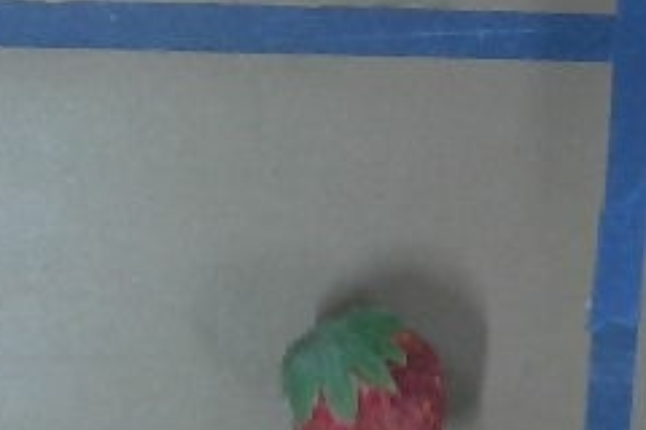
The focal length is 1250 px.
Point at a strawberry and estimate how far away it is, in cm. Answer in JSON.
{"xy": [364, 380], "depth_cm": 23.9}
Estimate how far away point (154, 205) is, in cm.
26.0
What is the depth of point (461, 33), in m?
0.25
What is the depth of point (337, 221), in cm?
26.1
